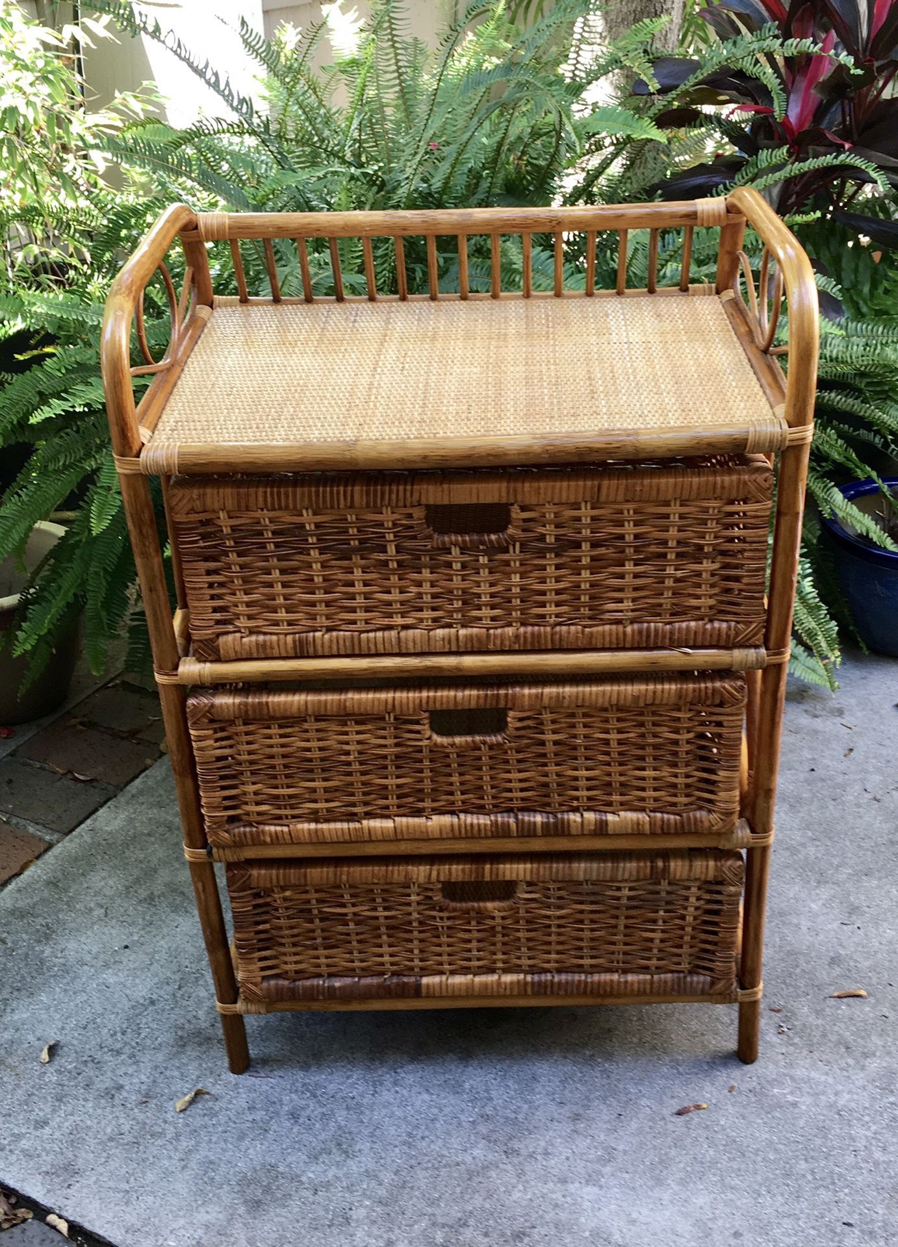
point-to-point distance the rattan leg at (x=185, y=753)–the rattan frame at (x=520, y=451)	0.4 m
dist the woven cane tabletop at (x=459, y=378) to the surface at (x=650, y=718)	0.3 m
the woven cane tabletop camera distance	1.4 m
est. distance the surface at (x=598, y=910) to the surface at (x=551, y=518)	0.4 m
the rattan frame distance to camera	1.3 m
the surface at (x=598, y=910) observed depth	1.5 m
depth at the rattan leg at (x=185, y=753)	1.4 m
